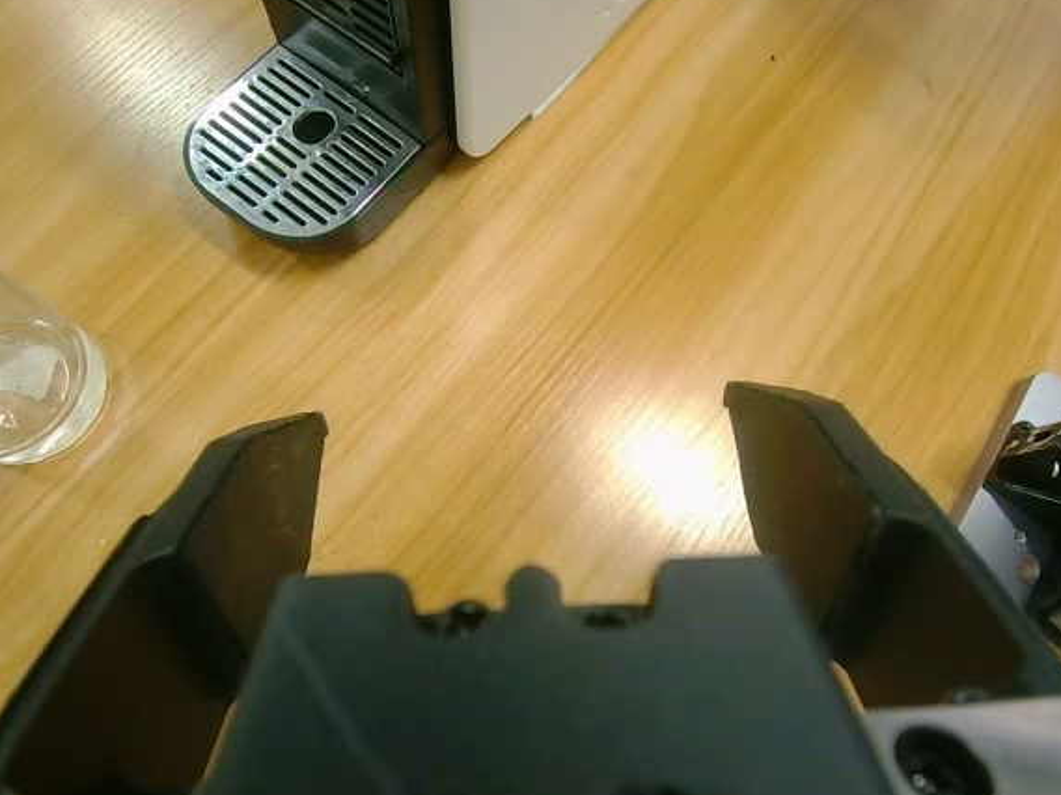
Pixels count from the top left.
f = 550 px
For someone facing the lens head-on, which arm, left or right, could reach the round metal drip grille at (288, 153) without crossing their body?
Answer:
Right
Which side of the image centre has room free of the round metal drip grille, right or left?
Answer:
Right
